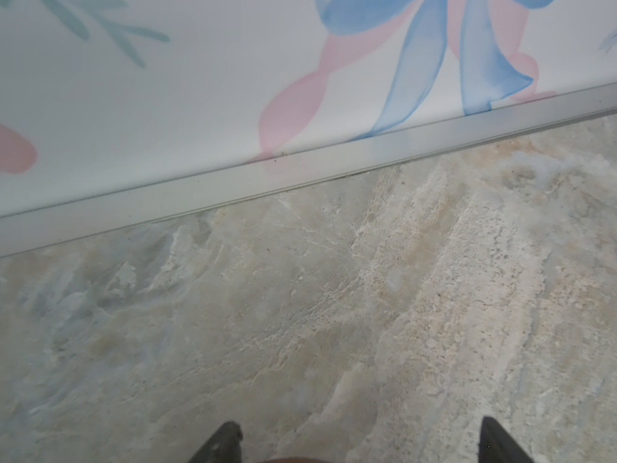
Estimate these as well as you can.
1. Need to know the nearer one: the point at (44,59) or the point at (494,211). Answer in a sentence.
The point at (44,59) is nearer.
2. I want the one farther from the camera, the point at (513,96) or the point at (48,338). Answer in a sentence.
The point at (513,96) lies farther out.
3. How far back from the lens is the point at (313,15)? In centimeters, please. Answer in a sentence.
I'd say 13.7 cm.
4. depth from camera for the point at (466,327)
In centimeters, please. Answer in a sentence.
It's about 12.9 cm away.
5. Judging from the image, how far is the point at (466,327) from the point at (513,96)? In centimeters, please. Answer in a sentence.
It's about 15.9 cm.
